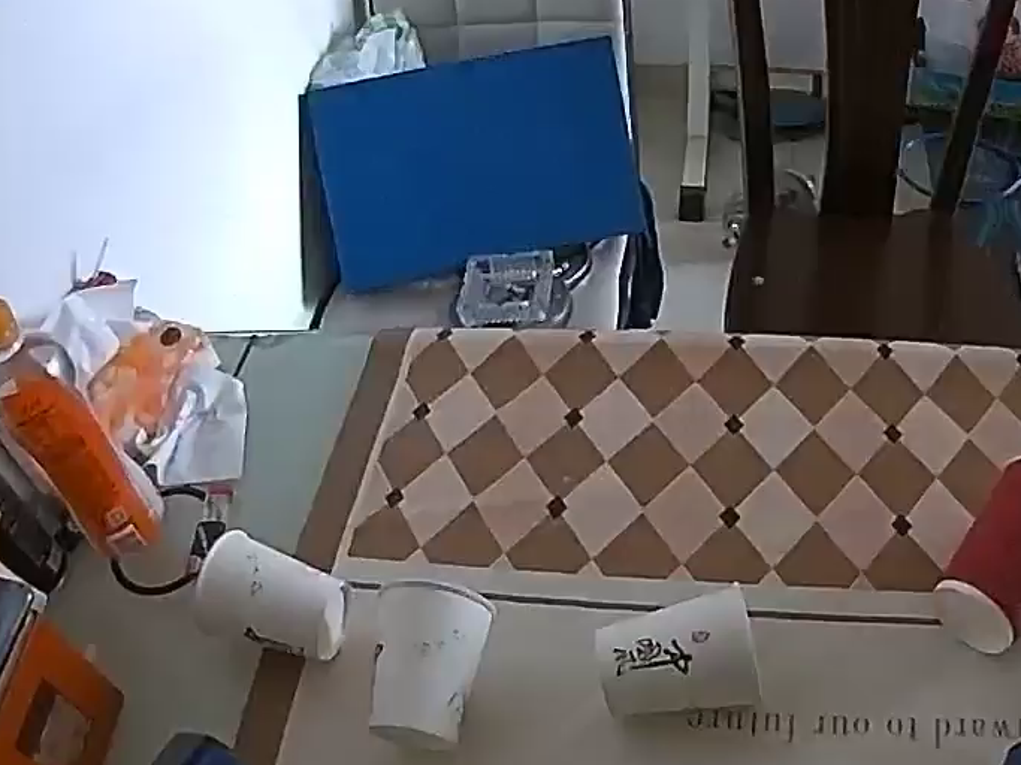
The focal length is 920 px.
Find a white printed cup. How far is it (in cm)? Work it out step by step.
Position in the image: (682, 655)
Edges: (596, 671), (754, 644)
Apparent span = √((754 − 596)² + (671 − 644)²) = 160 px
Actual span ≈ 9.0 cm
Distance from the camera = focal length × actual span / apparent span = 920 × 9.0 / 160 = 51.8 cm
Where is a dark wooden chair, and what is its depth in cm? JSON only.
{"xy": [869, 117], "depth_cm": 125.7}
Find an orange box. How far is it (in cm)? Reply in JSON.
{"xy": [42, 729], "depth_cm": 47.5}
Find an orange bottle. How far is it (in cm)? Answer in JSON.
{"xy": [65, 431], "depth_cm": 53.0}
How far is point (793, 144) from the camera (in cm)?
224.8
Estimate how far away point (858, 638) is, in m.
0.571
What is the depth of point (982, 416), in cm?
67.8
